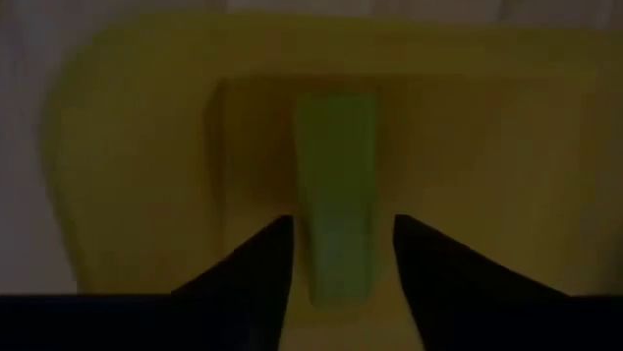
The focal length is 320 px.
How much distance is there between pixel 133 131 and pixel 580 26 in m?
0.17

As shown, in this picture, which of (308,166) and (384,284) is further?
(384,284)

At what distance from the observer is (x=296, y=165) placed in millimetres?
118

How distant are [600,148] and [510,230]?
0.172 feet

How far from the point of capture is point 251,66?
0.345ft

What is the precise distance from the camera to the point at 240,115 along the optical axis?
0.11 metres

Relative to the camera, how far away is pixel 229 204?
0.12 m

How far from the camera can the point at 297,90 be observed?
4.33 inches

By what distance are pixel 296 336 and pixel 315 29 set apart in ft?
0.42

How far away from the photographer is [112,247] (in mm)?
115

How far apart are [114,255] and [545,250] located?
0.19 m

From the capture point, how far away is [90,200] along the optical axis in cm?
10.9

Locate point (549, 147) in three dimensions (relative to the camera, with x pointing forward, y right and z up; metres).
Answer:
(0.134, 0.102, 0.012)

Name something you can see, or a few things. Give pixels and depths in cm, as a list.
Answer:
- lime block (336, 195): 11.5 cm

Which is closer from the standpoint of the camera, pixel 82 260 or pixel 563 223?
pixel 82 260

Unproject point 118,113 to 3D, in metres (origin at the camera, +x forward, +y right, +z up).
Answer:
(0.103, -0.063, 0.020)

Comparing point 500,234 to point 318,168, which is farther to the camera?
point 500,234

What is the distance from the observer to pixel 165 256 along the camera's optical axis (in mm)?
119
